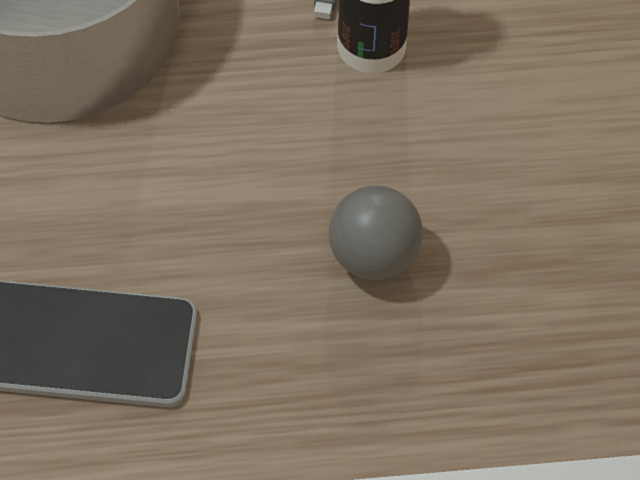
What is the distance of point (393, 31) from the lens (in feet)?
4.509

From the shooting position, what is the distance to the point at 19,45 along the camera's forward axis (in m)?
1.308

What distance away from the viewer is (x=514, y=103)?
55.01 inches

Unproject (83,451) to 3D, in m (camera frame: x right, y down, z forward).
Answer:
(-0.137, 0.122, 1.268)

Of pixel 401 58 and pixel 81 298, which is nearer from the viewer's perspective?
pixel 81 298

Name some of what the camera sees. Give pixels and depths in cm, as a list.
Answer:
- ball (375, 232): 128.5 cm

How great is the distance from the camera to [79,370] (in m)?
1.285

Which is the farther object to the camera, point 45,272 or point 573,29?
point 573,29

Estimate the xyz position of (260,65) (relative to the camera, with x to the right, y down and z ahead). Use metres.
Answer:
(-0.038, -0.112, 1.409)

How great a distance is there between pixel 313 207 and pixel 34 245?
173mm

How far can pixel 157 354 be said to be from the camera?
4.237 feet

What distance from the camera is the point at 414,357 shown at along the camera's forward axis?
130.3 centimetres

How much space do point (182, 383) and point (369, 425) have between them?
0.112 meters

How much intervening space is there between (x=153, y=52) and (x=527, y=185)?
0.249 metres

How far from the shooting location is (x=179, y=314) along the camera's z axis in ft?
4.283

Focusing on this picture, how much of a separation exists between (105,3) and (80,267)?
0.639 ft

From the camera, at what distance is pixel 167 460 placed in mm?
1266
